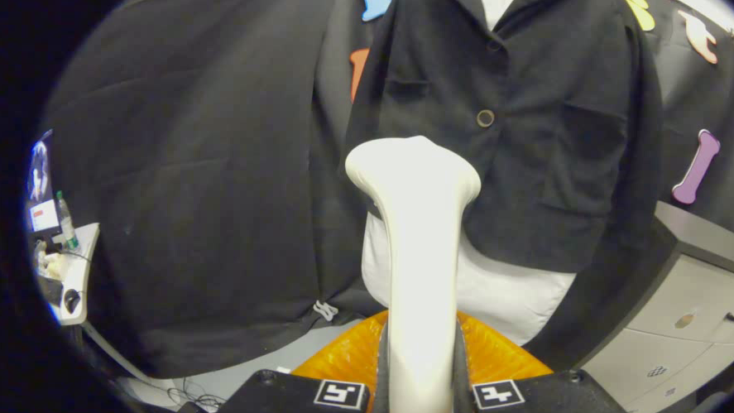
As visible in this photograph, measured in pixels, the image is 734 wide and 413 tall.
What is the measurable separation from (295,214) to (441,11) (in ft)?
3.11

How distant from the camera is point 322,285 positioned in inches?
51.98

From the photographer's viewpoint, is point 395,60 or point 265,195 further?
point 265,195

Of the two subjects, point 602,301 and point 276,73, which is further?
point 276,73

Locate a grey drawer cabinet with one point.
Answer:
[704,311]

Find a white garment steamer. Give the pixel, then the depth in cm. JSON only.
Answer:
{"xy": [419, 253], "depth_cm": 12.4}

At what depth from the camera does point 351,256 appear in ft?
4.41

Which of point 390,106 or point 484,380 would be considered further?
point 390,106

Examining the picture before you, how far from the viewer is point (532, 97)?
10.50 inches

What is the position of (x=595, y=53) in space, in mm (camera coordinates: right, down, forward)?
(289, -249, 195)

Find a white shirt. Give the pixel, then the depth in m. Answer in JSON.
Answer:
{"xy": [501, 290], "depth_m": 0.352}

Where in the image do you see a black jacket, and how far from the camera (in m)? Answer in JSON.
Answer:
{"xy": [526, 112], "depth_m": 0.277}

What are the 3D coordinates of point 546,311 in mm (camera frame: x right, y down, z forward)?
(272, 196, 318)

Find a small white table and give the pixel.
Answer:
(78, 270)

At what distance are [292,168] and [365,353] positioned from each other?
96.9 centimetres

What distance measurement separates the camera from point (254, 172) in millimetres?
888

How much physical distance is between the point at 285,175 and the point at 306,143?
0.16m

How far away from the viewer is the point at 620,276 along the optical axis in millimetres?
253

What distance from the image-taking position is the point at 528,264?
1.035ft

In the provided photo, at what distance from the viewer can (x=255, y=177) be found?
89.4cm

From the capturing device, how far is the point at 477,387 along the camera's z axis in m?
0.06

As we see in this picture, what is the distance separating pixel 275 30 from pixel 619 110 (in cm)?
101.4
